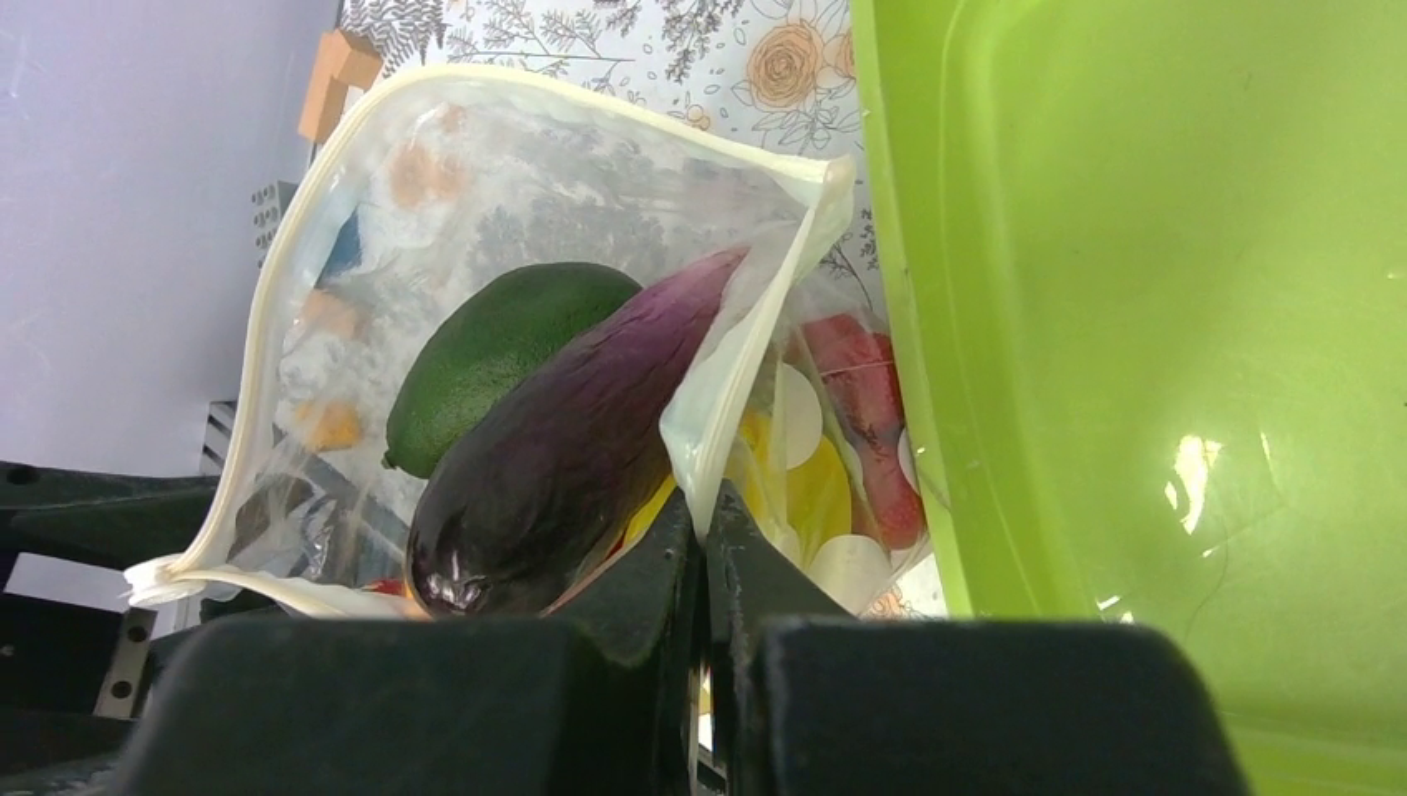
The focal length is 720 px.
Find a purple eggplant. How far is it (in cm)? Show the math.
Pixel: (545, 480)
Edge pixels: (424, 606), (717, 313)
Size in the image = √((717 − 424)² + (606 − 313)²) = 414 px
Actual size ≈ 9.2 cm
Depth = focal length × actual size / size in the image = 720 × 9.2 / 414 = 16.0 cm
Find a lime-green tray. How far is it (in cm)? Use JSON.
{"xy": [1140, 150], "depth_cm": 26.3}
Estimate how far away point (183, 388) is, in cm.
61.2
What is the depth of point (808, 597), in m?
0.085
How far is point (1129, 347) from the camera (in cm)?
26.8
